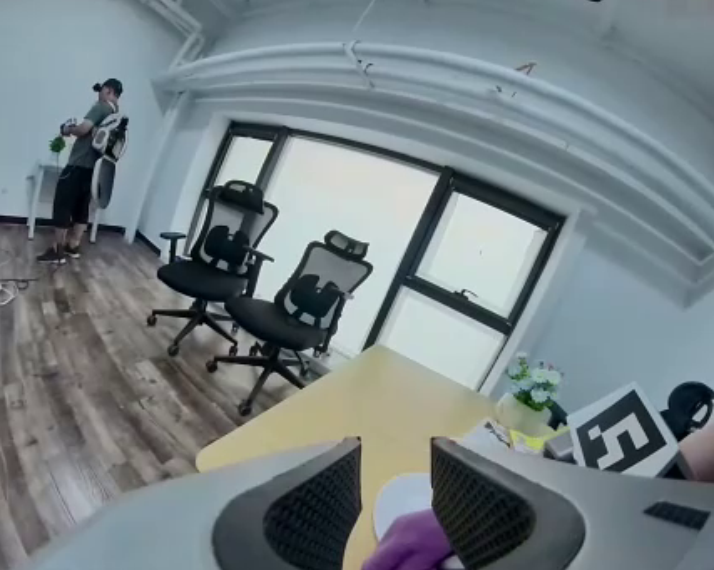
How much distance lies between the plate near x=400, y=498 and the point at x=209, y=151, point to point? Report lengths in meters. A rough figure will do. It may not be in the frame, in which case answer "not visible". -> Approx. 3.5 meters
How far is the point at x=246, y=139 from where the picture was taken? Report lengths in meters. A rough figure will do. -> Approx. 2.7 meters
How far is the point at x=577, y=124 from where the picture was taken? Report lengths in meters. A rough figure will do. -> Approx. 0.9 meters
